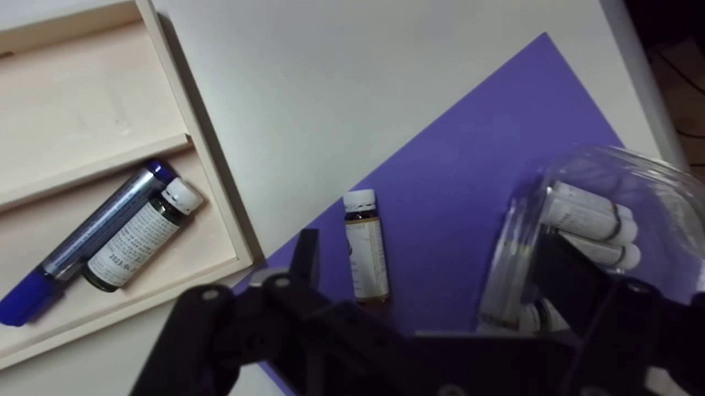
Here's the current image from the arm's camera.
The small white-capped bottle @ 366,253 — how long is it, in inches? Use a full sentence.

Along its longest axis, the small white-capped bottle @ 366,253 measures 3.0 in.

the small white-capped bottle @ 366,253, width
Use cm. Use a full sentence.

The small white-capped bottle @ 366,253 is roughly 2.3 cm across.

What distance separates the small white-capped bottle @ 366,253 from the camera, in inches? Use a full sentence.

The small white-capped bottle @ 366,253 is at a depth of 10.7 in.

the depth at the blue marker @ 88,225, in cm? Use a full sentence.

The camera sees the blue marker @ 88,225 at a depth of 24.0 cm.

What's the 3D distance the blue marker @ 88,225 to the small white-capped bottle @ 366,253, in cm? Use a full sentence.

The 3D distance between the blue marker @ 88,225 and the small white-capped bottle @ 366,253 comes to 17.0 cm.

